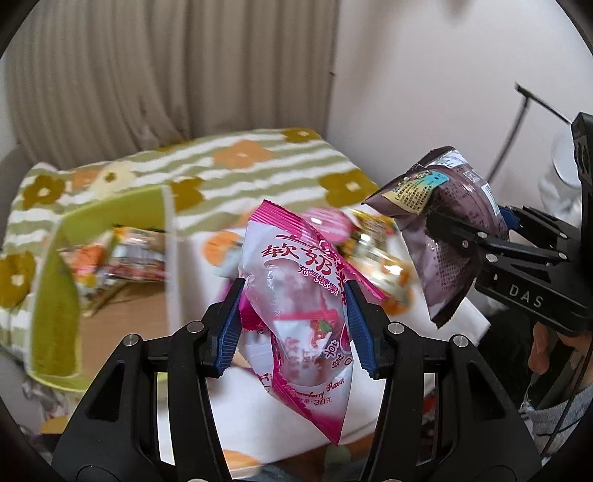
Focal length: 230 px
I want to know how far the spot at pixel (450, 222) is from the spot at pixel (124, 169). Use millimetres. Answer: Approximately 1296 mm.
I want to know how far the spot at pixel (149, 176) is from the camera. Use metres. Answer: Approximately 0.941 m.
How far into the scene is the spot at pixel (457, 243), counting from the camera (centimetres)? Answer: Approximately 14.0 cm.
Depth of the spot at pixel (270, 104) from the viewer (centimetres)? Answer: Approximately 123.7 cm.
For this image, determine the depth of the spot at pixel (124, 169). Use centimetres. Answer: Approximately 89.9 cm.
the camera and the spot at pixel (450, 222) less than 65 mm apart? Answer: Nope.
